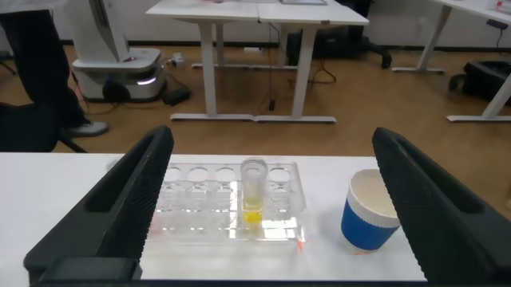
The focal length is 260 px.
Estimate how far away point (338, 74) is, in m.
2.532
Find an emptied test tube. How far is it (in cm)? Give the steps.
Pixel: (254, 167)
Endpoints: (242, 190), (265, 190)
Apparent size = 265 - 242 = 23 px
Physical size: about 2.7 cm
Depth = focal length * physical size / apparent size = 260 * 2.7 / 23 = 30.5 cm
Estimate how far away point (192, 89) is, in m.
2.211
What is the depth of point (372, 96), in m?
2.211
